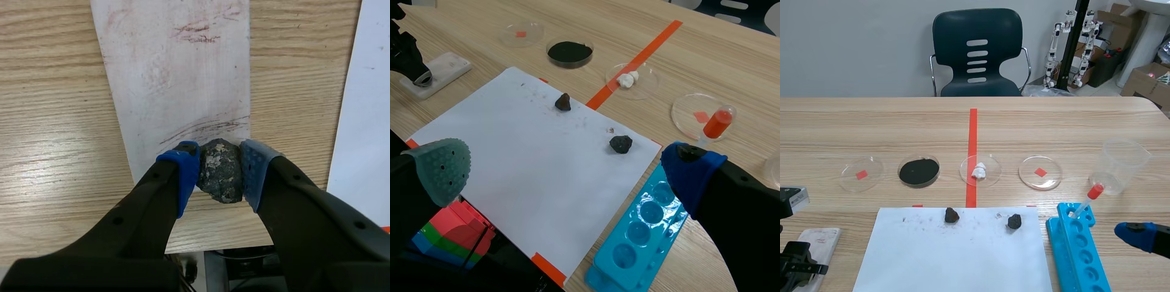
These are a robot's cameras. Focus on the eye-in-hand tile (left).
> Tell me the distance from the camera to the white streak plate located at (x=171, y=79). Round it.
Roughly 10 cm
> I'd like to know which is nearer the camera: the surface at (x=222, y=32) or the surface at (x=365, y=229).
The surface at (x=365, y=229)
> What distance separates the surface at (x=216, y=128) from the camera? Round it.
Roughly 11 cm
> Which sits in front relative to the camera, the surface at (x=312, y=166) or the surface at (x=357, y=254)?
The surface at (x=357, y=254)
